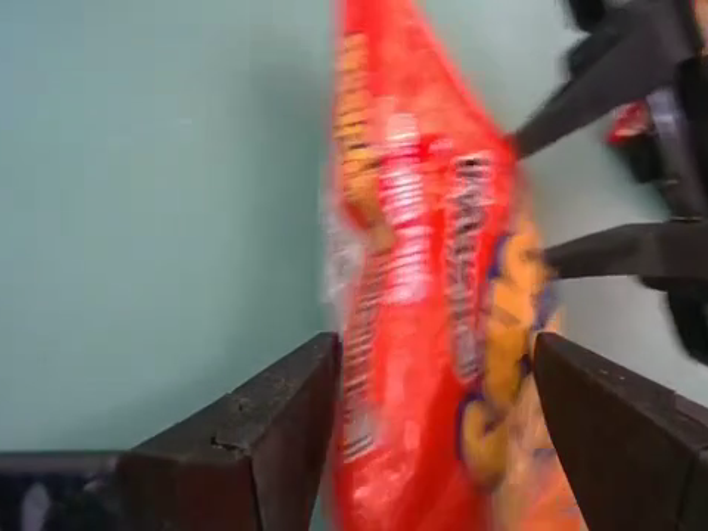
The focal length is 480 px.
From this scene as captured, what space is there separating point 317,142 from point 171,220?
5.2 cm

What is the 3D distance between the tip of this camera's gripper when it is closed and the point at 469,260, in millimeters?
25

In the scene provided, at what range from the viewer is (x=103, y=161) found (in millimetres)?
108

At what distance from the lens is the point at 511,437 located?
11.3 centimetres

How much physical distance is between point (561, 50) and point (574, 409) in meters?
0.256

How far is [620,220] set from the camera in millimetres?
262

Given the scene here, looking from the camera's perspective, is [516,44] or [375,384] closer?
[375,384]

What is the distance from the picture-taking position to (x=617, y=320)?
0.229 m

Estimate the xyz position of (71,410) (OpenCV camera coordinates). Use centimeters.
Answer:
(-5.2, 2.7, 9.2)

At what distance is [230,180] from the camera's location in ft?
0.411

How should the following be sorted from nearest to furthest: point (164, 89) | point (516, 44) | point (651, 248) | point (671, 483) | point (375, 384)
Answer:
point (671, 483), point (375, 384), point (164, 89), point (651, 248), point (516, 44)

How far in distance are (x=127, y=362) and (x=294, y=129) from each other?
0.256 feet

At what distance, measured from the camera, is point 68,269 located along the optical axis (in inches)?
3.89

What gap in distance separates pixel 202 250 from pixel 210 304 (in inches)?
0.52

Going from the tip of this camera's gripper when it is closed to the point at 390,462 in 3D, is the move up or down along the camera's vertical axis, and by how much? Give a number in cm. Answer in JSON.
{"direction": "down", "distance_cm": 2.0}

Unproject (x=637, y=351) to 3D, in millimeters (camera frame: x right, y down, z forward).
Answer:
(147, 45, 233)

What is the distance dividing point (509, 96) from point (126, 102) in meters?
0.172

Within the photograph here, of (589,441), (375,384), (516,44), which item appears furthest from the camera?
(516,44)

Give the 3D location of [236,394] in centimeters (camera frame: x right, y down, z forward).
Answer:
(-1.8, 2.0, 7.6)

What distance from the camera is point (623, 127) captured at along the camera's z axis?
0.903ft

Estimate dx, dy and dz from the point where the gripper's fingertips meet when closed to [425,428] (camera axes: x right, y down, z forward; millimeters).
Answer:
(-4, 15, -7)

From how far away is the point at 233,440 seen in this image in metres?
0.062

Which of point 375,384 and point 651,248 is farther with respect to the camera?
point 651,248

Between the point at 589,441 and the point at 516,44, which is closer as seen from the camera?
the point at 589,441

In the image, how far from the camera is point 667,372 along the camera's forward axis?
0.248 metres

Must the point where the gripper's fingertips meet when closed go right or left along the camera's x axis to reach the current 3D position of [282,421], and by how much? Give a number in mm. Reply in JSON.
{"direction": "left", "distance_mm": 30}

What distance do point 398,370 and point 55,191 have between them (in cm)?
7.9
